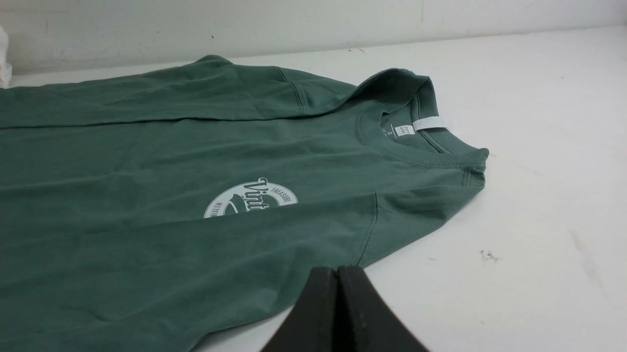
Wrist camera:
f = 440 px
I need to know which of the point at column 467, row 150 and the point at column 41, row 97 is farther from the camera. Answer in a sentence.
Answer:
Measured from the camera, the farther of the point at column 467, row 150 and the point at column 41, row 97 is the point at column 41, row 97.
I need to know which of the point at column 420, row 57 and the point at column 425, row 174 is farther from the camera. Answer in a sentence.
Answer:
Measured from the camera, the farther of the point at column 420, row 57 and the point at column 425, row 174 is the point at column 420, row 57.
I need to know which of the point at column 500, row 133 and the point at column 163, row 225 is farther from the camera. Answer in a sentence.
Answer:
Measured from the camera, the farther of the point at column 500, row 133 and the point at column 163, row 225 is the point at column 500, row 133.
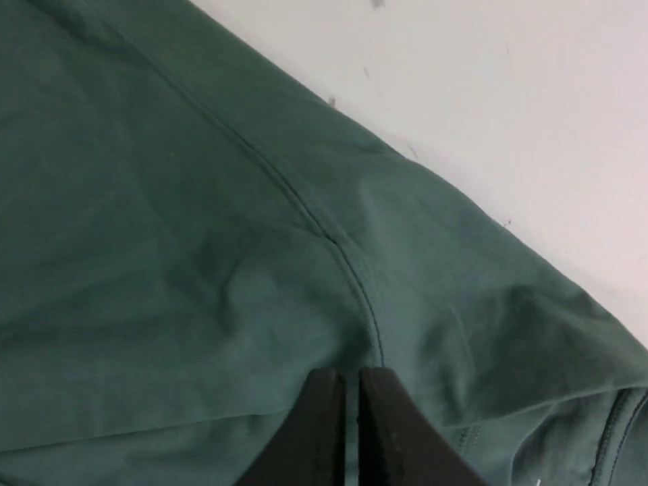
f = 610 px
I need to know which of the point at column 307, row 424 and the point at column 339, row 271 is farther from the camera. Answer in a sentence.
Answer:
Measured from the camera, the farther of the point at column 307, row 424 and the point at column 339, row 271 is the point at column 339, row 271.
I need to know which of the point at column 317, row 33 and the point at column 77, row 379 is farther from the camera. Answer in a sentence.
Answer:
Measured from the camera, the farther of the point at column 317, row 33 and the point at column 77, row 379 is the point at column 317, row 33.
